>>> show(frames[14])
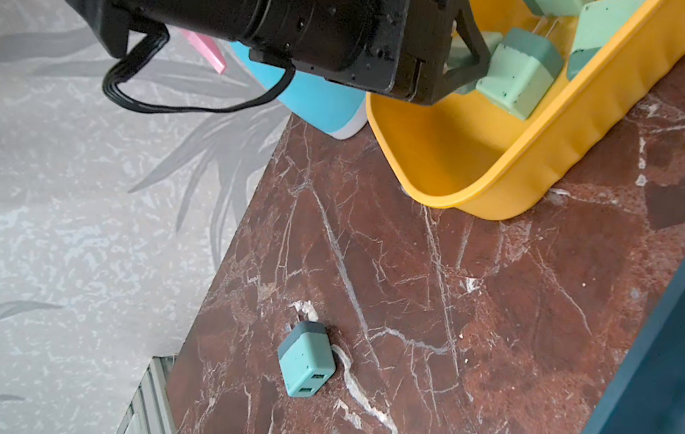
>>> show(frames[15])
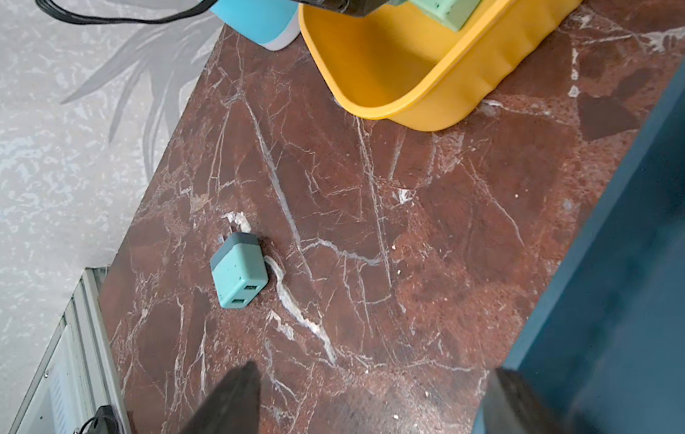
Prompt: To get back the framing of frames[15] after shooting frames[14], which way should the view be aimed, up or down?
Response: down

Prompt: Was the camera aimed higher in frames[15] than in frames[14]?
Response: no

